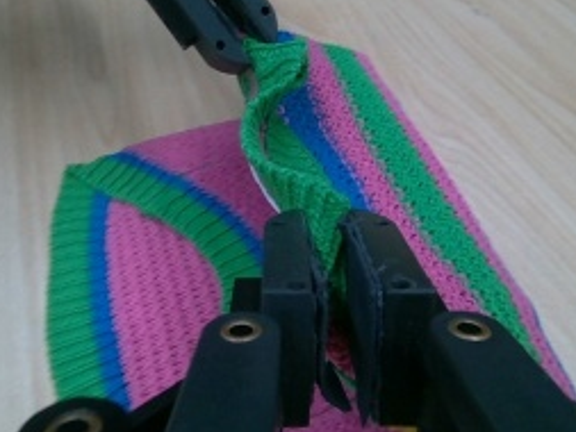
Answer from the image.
Prompt: Is the distance from the camera to point <208, 392> greater than the distance to point <228, 26>? Format: JSON
Response: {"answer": false}

Prompt: Estimate the extra distance from the camera to point <105, 119> compared with point <206, 242>. (in millimetres) Format: JSON
Response: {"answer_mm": 46}

Prompt: Estimate the distance between the camera and point <26, 51>. (in millimetres) Format: JSON
Response: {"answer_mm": 279}

Prompt: Determine whether point <48, 101> or point <376, 355> is closer to the camera. Format: JSON
Response: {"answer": "point <376, 355>"}

Prompt: What is the direct line distance between point <208, 392> and point <206, 242>? (in millimetres) Format: JSON
Response: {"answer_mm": 145}

